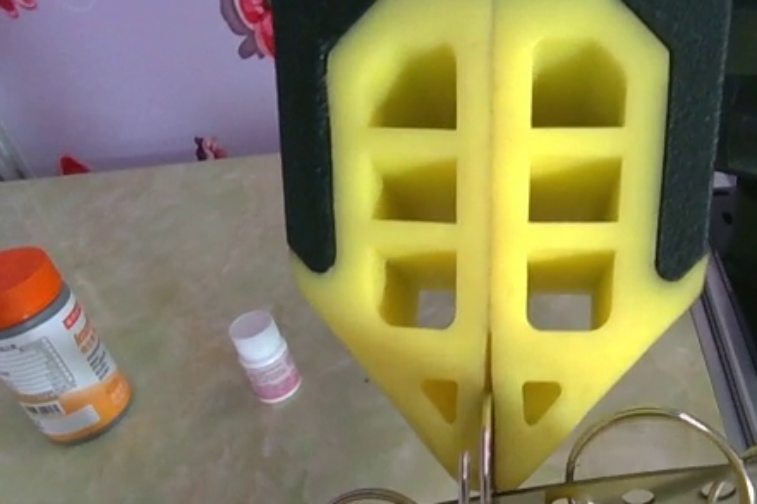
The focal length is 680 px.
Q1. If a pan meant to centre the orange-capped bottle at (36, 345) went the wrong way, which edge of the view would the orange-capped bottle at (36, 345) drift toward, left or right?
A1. Left.

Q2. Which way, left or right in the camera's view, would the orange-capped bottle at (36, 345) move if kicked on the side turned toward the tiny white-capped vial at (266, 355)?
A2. Left.

